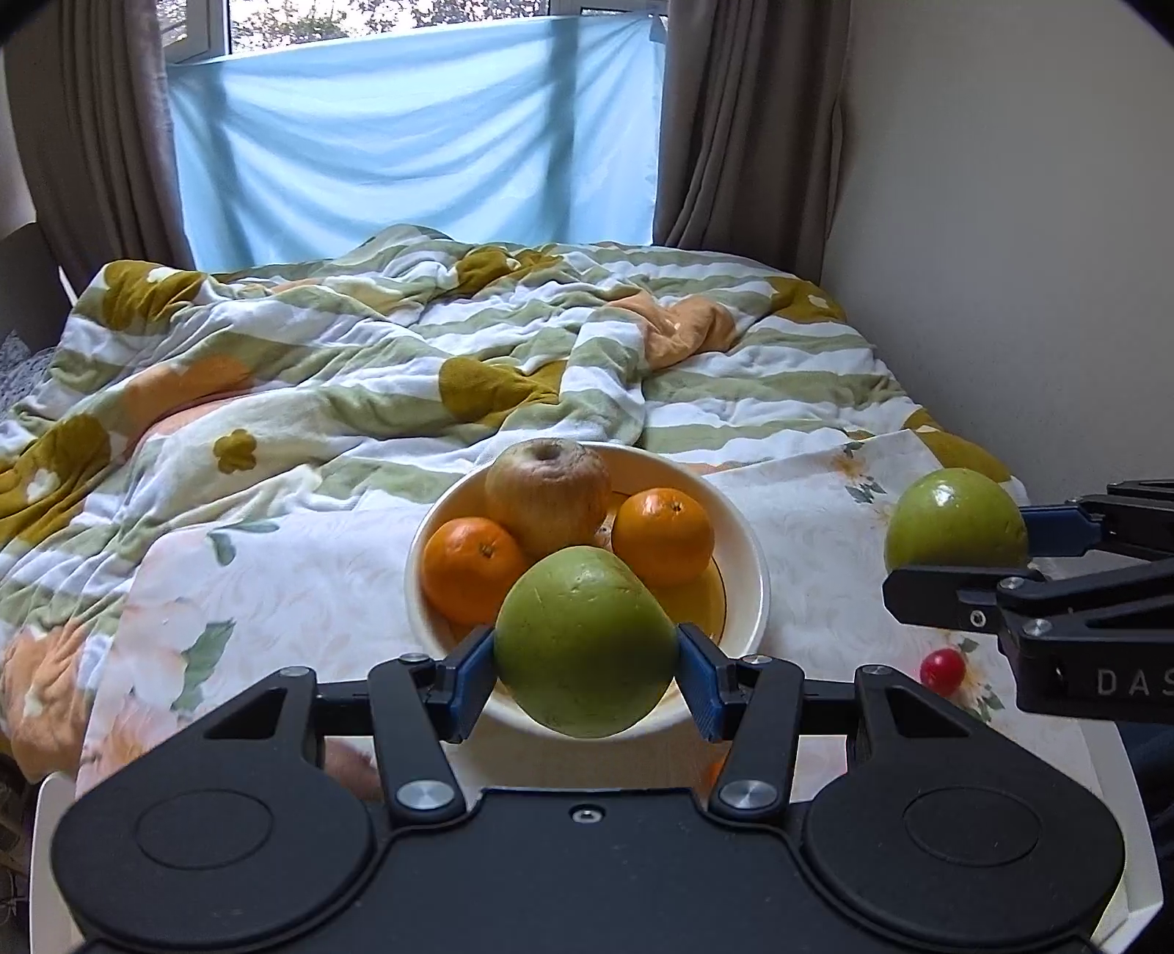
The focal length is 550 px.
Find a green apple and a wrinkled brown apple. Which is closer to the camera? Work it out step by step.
Green apple: at (585, 647), depth ≈ 11.7 cm
Wrinkled brown apple: at (548, 488), depth ≈ 28.4 cm
Comparison: 11.7 < 28.4
Closer: green apple
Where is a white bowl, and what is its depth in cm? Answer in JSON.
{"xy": [633, 468], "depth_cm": 35.2}
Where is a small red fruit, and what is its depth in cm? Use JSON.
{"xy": [943, 671], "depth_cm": 26.0}
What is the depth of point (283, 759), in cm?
6.2
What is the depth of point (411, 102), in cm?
101.4
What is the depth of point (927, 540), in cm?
14.3
